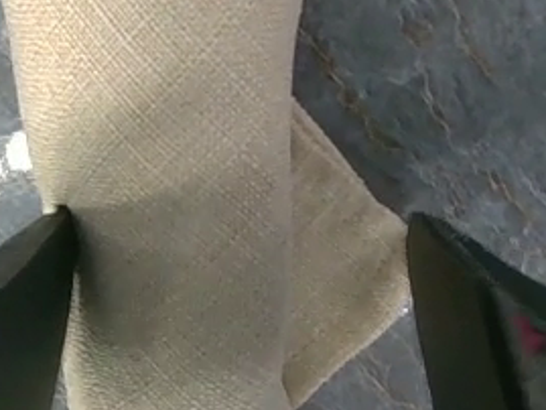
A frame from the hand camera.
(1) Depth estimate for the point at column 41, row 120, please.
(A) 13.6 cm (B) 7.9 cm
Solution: (A)
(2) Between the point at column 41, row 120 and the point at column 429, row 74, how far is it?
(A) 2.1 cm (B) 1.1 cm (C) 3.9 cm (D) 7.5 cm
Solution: (D)
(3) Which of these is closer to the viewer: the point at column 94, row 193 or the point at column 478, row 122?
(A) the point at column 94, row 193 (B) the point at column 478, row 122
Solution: (A)
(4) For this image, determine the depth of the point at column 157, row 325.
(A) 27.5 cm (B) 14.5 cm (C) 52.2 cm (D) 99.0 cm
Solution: (B)
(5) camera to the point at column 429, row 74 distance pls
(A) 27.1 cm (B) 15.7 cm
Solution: (B)
